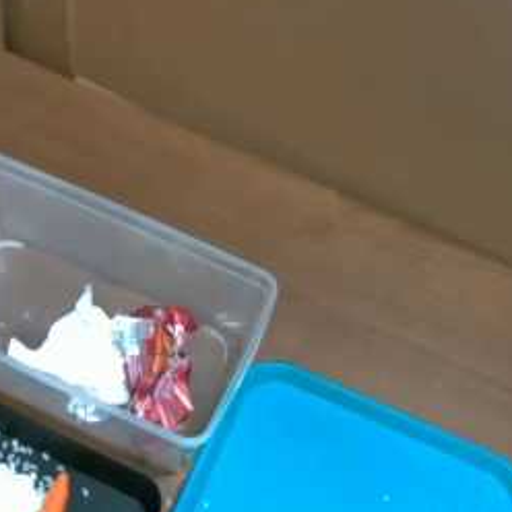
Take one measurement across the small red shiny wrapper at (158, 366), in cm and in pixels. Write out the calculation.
Actual span ≈ 5.8 cm
Edges: (127, 365), (191, 368)
Span in pixels = √((191 − 127)² + (368 − 365)²) = 64 px
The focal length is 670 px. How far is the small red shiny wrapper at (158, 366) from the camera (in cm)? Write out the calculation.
Distance from the camera = focal length × actual span / span in pixels = 670 × 5.8 / 64 = 60.7 cm
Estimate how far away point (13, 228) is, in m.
0.70
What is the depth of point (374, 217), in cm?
80.3
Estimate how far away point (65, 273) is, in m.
0.69
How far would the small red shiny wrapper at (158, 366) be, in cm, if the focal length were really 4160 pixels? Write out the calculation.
Distance from the camera = focal length × actual span / span in pixels = 4160 × 5.8 / 64 = 377.0 cm
